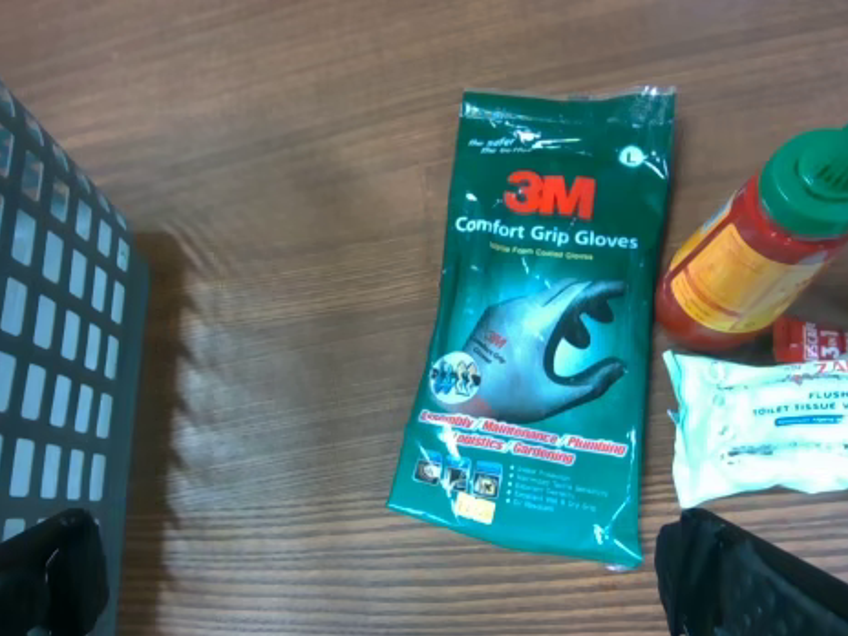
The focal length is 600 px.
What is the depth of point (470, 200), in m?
0.390
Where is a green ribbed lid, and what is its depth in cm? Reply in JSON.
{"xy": [825, 181], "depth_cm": 21.2}
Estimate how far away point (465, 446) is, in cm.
33.9
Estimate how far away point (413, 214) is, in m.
0.414
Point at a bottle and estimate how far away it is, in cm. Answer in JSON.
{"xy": [744, 265], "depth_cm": 25.9}
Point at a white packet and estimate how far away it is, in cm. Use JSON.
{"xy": [810, 428], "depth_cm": 29.7}
